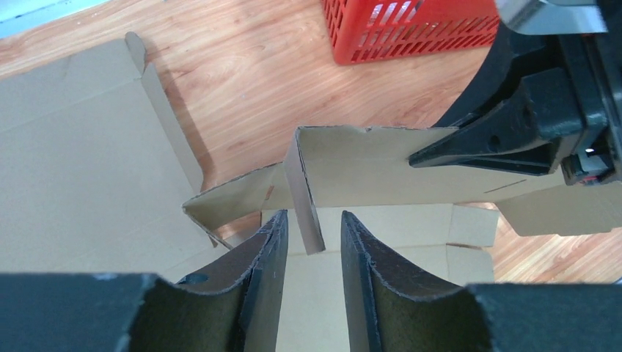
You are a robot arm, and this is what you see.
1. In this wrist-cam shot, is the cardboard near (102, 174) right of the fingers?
no
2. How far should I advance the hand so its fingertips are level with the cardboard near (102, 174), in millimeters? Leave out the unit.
171
